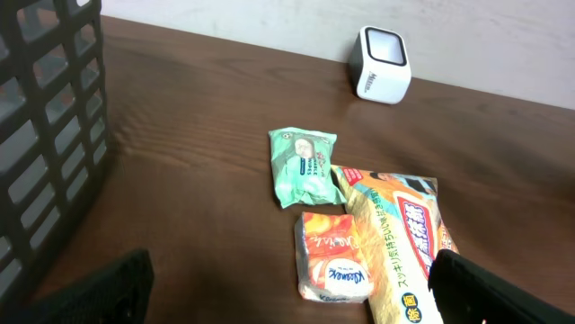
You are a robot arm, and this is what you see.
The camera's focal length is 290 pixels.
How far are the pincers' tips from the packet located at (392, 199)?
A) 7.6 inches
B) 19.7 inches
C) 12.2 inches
A) 7.6 inches
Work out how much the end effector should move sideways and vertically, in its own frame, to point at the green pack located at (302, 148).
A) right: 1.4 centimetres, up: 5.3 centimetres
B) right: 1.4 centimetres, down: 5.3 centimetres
B) right: 1.4 centimetres, down: 5.3 centimetres
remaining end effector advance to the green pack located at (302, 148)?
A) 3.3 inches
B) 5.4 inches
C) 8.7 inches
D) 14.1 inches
C) 8.7 inches
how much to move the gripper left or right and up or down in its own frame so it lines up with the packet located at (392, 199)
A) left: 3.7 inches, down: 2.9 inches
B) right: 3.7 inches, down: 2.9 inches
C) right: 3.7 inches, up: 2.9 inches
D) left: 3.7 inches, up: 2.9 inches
B) right: 3.7 inches, down: 2.9 inches
